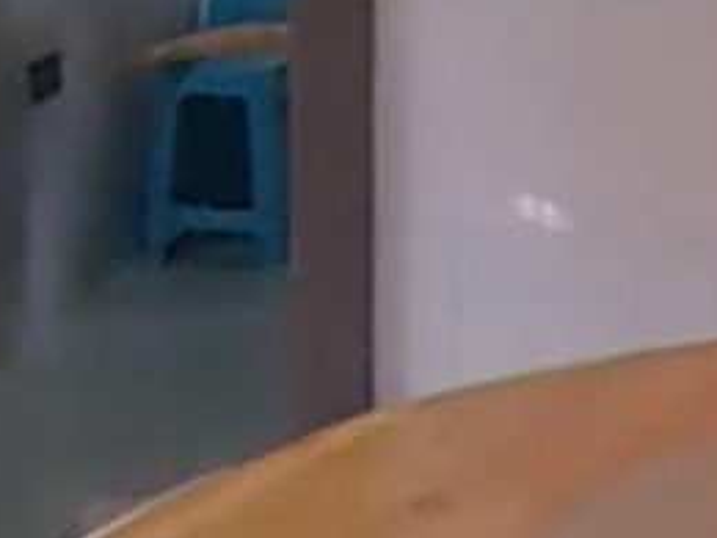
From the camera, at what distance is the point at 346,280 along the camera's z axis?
154.0 centimetres

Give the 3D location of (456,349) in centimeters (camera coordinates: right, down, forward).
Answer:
(8.4, 6.9, 165.9)

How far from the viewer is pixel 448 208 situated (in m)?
1.614

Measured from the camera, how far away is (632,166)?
5.776 feet

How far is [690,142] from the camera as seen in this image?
70.53 inches

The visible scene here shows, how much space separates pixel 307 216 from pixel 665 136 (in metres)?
0.416

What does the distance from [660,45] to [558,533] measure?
33.63 inches

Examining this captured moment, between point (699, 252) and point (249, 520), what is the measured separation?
2.922 feet

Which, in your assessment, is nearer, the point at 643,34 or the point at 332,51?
the point at 332,51

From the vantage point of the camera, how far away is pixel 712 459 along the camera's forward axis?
116.3 centimetres

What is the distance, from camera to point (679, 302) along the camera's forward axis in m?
1.824

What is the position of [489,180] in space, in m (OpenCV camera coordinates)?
(0.111, -0.075, 1.648)

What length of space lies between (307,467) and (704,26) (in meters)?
0.815

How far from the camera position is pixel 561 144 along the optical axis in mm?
1705

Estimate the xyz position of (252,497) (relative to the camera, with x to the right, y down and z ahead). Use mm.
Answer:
(-57, 124, 1059)

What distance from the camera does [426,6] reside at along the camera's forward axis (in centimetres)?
153.5

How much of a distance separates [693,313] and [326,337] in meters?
0.445

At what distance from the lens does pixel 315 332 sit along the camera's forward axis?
60.93 inches

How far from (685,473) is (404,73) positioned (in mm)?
526
